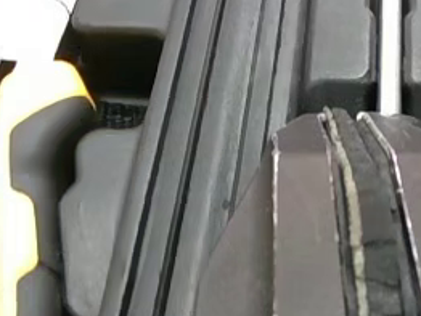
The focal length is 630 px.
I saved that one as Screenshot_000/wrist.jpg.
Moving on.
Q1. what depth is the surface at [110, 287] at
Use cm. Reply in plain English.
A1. Roughly 9.5 centimetres.

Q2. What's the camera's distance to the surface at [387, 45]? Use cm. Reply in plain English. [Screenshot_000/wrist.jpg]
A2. 12.1 centimetres from the camera.

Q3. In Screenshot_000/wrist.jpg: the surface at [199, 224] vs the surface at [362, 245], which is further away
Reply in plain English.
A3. The surface at [199, 224], by depth.

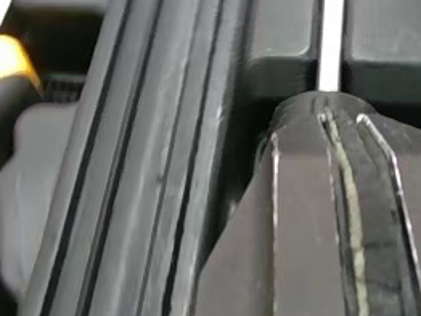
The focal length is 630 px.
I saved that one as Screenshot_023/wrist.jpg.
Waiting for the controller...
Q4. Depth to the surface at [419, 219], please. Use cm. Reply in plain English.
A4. Around 6.1 centimetres.

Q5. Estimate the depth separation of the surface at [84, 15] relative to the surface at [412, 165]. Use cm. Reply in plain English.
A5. Around 6.1 centimetres deeper.

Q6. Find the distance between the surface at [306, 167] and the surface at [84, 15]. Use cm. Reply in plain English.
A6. That's roughly 7.4 centimetres.

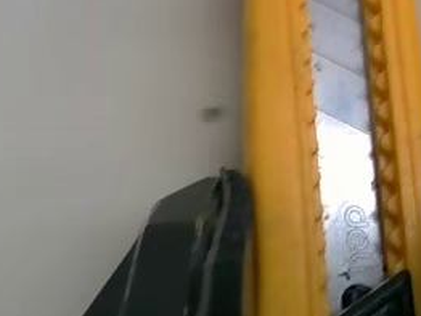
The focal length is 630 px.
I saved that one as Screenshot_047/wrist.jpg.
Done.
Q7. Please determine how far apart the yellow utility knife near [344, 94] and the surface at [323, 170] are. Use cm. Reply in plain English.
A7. Roughly 1.3 centimetres in a straight line.

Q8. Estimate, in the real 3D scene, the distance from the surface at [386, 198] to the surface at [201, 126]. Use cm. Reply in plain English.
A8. Estimated: 3.8 centimetres.

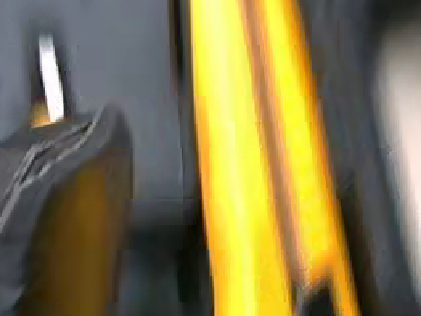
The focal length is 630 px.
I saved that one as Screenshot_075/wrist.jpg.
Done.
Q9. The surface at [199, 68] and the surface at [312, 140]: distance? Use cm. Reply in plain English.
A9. About 3.3 centimetres apart.

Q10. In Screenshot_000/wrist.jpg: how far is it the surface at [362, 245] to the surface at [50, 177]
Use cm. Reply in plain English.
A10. The distance is about 6.4 centimetres.

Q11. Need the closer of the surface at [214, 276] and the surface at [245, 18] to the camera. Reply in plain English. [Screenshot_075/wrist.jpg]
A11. That would be the surface at [214, 276].

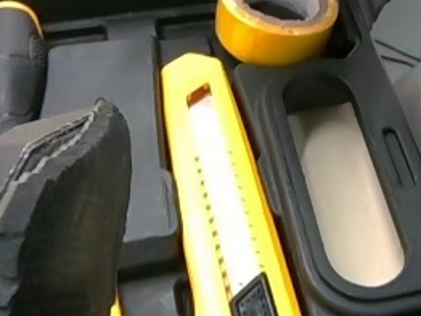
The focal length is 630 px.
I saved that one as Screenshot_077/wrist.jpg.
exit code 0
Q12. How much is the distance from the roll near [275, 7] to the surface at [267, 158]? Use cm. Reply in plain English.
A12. Approximately 6.7 centimetres.

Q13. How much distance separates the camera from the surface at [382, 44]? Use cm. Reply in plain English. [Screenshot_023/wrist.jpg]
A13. I'd say 11.8 centimetres.

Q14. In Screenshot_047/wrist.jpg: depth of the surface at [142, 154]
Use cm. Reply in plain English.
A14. Close to 11.6 centimetres.

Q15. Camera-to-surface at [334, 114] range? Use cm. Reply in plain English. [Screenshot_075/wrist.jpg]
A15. 16.6 centimetres from the camera.

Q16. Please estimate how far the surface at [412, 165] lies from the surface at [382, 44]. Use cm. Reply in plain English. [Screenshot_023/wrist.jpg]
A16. Roughly 5.7 centimetres in a straight line.

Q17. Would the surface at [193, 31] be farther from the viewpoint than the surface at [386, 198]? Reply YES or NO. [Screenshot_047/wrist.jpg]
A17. YES

